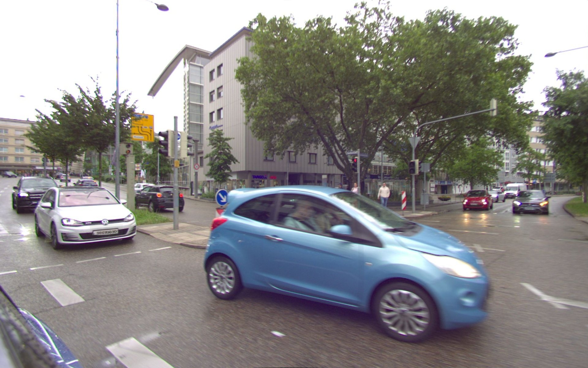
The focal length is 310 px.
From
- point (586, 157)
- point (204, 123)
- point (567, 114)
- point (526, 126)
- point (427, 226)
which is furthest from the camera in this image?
point (204, 123)

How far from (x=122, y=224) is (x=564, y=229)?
13.9 m

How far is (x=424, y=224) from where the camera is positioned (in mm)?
3696

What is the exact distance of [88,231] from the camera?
23.9 ft

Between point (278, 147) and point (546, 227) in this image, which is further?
point (278, 147)

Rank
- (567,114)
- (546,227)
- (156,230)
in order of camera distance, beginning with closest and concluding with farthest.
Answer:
(156,230), (546,227), (567,114)

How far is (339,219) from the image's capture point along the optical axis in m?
4.59

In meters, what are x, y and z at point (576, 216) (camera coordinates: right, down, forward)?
(14.81, 1.66, 15.74)

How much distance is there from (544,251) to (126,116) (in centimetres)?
1912

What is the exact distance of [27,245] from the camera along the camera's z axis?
753cm

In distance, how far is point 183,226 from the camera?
10.2 meters

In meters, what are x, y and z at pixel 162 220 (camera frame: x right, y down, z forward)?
(-4.81, 1.39, 11.60)

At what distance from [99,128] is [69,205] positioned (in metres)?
10.2

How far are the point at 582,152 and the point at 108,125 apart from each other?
3267 cm

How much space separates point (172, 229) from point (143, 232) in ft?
2.75

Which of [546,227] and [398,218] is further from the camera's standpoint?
[546,227]

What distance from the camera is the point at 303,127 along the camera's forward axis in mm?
29687

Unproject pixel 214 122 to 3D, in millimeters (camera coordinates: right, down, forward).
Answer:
(-11075, -8623, 45121)

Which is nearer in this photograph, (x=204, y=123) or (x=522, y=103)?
(x=522, y=103)

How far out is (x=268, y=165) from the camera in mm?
40495

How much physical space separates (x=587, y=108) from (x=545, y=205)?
553 centimetres

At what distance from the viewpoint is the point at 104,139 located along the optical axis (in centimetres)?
1620

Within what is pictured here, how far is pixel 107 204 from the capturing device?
8.28m
